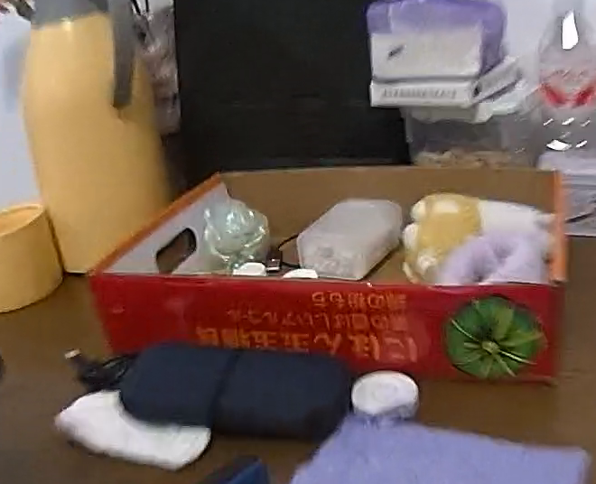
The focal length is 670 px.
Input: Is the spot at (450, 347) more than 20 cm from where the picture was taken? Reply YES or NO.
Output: YES.
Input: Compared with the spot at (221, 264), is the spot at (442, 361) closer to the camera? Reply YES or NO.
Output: YES.
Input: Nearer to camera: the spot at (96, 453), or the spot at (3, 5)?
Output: The spot at (96, 453).
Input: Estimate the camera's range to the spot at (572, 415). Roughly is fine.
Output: 35 cm.
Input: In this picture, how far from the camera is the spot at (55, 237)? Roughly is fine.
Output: 65 cm.
